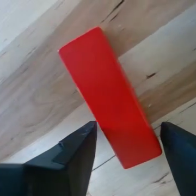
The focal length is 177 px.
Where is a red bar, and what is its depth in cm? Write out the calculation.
Pixel: (107, 98)
Edges: (78, 38), (146, 161)
Apparent span = √((146 − 78)² + (161 − 38)²) = 141 px
Real span ≈ 7.2 cm
Distance from the camera = focal length × real span ÷ apparent span = 177 × 7.2 ÷ 141 = 9.0 cm
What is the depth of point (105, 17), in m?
0.092
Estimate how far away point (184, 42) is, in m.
0.091
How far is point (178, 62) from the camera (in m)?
0.094
